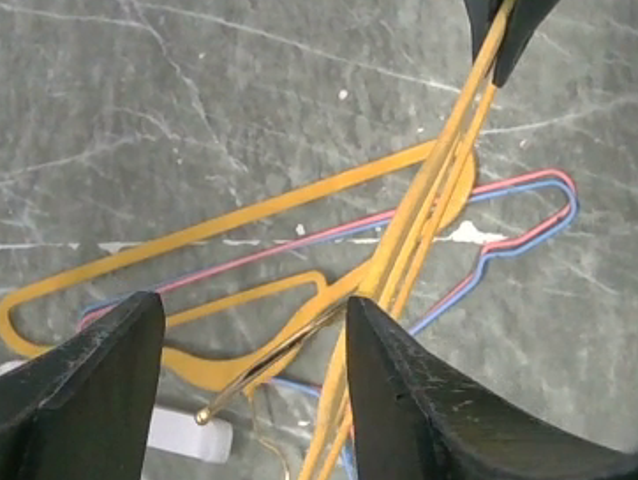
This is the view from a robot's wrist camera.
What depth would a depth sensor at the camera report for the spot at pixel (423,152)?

51.9 cm.

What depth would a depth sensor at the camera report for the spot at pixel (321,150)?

54.2 cm.

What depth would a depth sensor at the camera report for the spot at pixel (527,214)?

49.8 cm.

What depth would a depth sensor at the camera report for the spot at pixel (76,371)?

9.6 cm.

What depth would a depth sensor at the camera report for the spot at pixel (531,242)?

48.9 cm.

